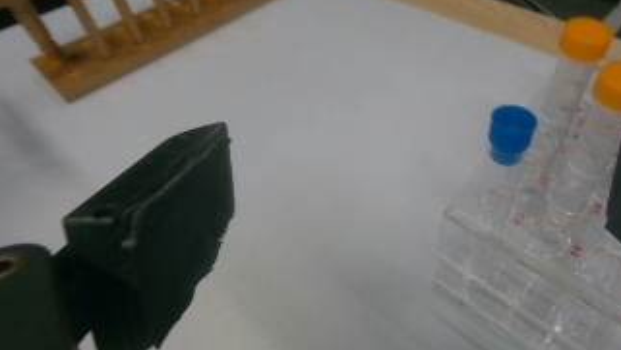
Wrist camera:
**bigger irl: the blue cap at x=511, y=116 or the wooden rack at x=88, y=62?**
the wooden rack

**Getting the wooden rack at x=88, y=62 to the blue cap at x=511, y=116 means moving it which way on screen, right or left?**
right

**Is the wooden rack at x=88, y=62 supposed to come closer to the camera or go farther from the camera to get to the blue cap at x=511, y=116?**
closer

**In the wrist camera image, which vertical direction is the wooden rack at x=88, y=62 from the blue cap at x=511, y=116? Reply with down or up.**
up

